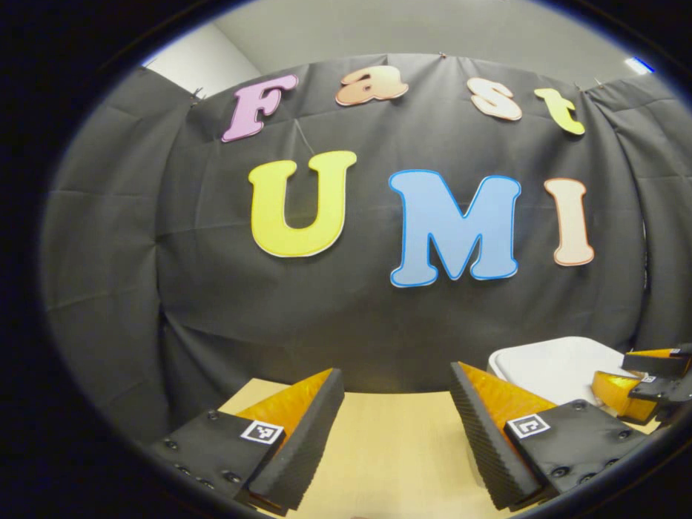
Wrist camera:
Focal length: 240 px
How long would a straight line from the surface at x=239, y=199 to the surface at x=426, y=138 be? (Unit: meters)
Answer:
0.626m
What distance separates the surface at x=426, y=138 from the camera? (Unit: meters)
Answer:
0.602m
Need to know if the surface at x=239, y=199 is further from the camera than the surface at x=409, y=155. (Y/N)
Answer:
Y
